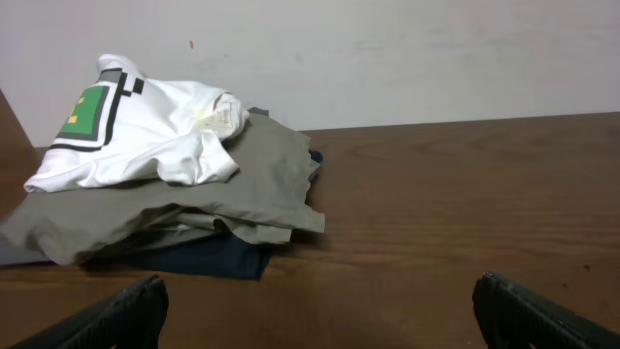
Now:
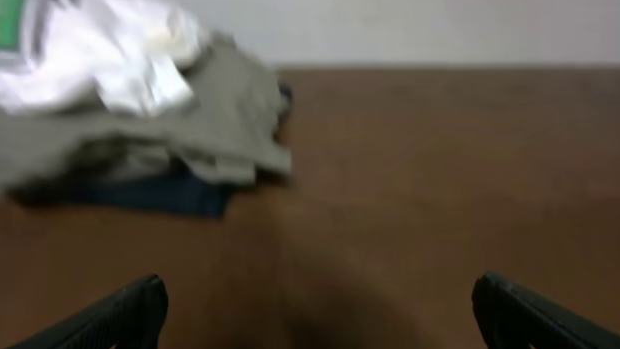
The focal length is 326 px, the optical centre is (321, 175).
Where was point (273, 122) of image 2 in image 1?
[306, 186]
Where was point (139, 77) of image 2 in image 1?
[191, 156]
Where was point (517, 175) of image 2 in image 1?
[551, 225]
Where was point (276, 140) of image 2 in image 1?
[309, 201]
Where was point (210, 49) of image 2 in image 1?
[248, 122]
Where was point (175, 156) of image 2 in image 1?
[219, 222]
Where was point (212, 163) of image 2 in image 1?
[253, 226]
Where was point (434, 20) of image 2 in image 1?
[451, 80]
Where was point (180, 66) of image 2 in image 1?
[223, 140]
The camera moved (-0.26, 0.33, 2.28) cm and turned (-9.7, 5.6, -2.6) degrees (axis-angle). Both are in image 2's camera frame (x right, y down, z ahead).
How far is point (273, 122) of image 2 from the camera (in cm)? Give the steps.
In image 1: (306, 186)
Lens distortion: small
Without the rotation = (306, 186) rotated by (9.7, -5.6, 2.6) degrees = (274, 129)
Shift in y = 129 - 122 = 7 px, too small to triangulate
Depth by eye ≈ 34.6 cm
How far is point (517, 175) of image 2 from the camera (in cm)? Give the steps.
In image 1: (551, 225)
Lens distortion: small
Without the rotation = (551, 225) rotated by (9.7, -5.6, 2.6) degrees = (503, 177)
Shift in x = 503 - 517 = -14 px
Pixels from centre = 503 - 321 = 182 px
Depth = (focal length * move right - pixels from centre * move ahead) / shift = (326 * (-0.26) - 182 * 2.28) / (-14) = (-84.76 - 414.96) / (-14) = -499.72 / (-14) = 35.7 cm
